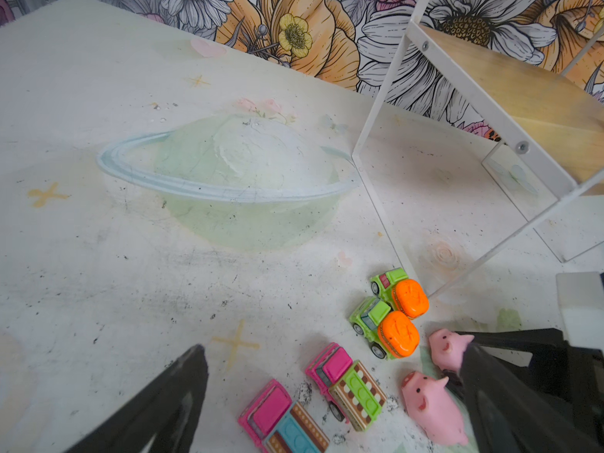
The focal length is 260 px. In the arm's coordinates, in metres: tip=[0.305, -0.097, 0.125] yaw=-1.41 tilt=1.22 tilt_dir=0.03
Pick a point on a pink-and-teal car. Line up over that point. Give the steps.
Pink-and-teal car: pixel (279, 426)
Spot straight below the gripper: (287, 401)
Offset right in the image ≈ -0.003 m
Offset up in the image ≈ -0.012 m
Image right, in the arm's axes = (cos(yaw), sin(yaw)) = (cos(-1.41), sin(-1.41)) = (0.160, -0.987)
Image up, in the arm's axes = (-sin(yaw), cos(yaw)) = (0.987, 0.160)
Move = offset right * image right + offset up * image up = -0.003 * (0.160, -0.987) + (-0.012) * (0.987, 0.160) = (-0.012, 0.001) m
New position = tip + move = (0.305, -0.097) + (-0.012, 0.001) = (0.293, -0.096) m
Distance to move = sqrt((-0.012)^2 + 0.001^2) = 0.012 m
Lined up already (within 0.02 m)? 0.012 < 0.02, so yes
